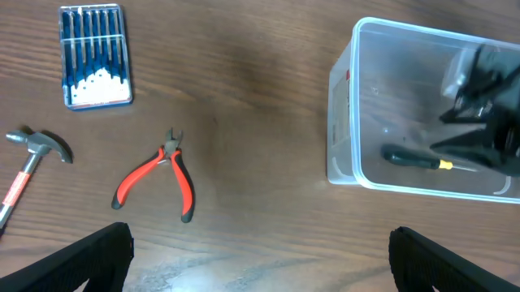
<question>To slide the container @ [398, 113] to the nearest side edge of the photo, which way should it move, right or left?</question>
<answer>right</answer>
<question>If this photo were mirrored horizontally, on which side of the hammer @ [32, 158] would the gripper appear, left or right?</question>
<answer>left</answer>
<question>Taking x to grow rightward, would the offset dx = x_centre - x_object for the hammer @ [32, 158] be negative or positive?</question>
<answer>positive</answer>
